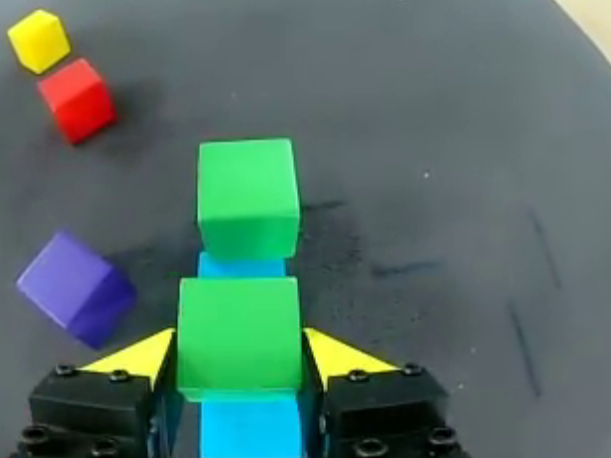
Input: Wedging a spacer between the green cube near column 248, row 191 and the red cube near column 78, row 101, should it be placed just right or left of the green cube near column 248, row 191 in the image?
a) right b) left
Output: b
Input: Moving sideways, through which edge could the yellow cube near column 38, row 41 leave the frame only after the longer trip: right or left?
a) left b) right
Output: b
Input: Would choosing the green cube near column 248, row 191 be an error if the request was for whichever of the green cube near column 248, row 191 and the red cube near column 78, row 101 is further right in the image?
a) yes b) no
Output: b
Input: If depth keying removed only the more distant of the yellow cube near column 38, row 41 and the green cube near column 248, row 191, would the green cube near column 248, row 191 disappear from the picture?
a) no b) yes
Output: a
